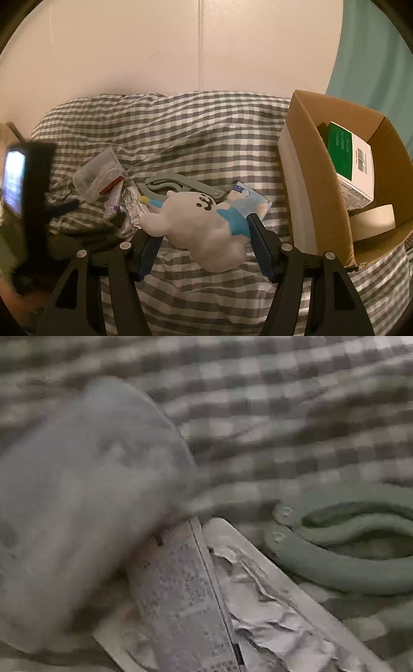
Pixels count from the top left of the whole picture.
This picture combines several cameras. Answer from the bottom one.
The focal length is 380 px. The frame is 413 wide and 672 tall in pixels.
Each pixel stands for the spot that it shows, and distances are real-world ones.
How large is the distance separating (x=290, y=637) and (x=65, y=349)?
17.7cm

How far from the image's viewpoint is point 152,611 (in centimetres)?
12.5

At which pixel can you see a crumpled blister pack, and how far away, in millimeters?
(279,611), 128 millimeters

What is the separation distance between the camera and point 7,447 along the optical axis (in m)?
0.16

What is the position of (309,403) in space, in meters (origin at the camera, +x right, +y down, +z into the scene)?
(0.053, -0.053, 0.188)

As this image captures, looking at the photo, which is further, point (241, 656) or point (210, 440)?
point (210, 440)

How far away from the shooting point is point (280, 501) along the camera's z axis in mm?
168

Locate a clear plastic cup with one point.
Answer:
(55, 513)

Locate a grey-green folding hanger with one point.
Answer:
(365, 571)

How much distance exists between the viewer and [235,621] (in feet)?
0.41

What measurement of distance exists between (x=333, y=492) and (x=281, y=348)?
8.9 cm

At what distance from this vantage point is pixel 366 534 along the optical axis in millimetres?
156

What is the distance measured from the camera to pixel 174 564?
0.13 metres

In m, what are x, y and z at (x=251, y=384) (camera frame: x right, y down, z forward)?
(0.024, -0.063, 0.193)

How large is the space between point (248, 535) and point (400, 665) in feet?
0.27

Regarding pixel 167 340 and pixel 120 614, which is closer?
pixel 120 614

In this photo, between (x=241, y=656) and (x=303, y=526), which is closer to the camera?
(x=241, y=656)

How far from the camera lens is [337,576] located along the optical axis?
0.14m

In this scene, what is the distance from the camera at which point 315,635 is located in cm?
12.4

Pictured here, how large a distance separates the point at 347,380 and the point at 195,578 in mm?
140
